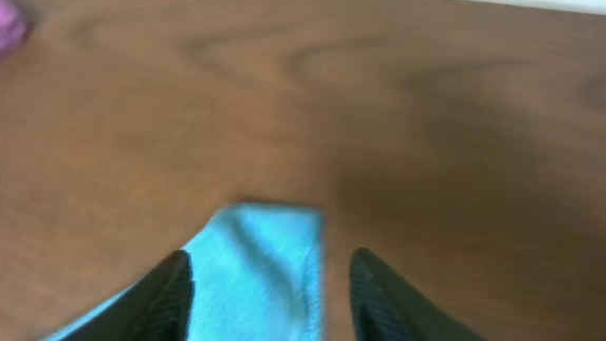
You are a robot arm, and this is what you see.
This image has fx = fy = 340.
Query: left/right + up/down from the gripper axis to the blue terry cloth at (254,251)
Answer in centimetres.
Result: Left 0.9 cm / down 8.6 cm
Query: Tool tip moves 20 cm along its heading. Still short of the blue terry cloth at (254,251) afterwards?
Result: Nope
